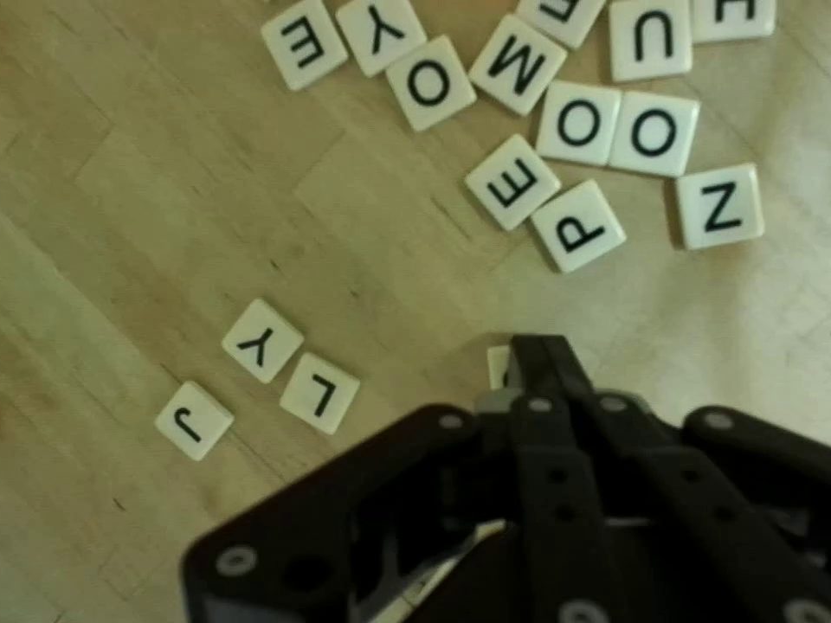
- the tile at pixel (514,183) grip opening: 0.019 meters
